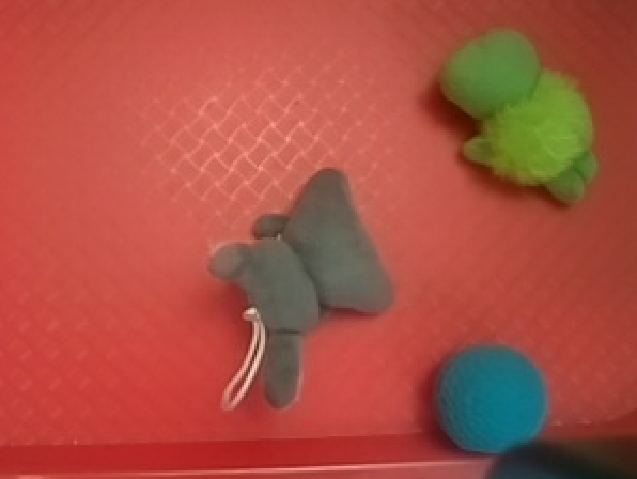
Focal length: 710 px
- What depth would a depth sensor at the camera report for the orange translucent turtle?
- No orange translucent turtle visible
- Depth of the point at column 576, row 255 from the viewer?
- 30 cm
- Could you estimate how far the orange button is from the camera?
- Not in this picture
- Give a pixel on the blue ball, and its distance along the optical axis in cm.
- column 490, row 396, 28 cm
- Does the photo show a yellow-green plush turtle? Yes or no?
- Yes
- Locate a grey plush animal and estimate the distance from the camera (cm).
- column 304, row 272, 26 cm
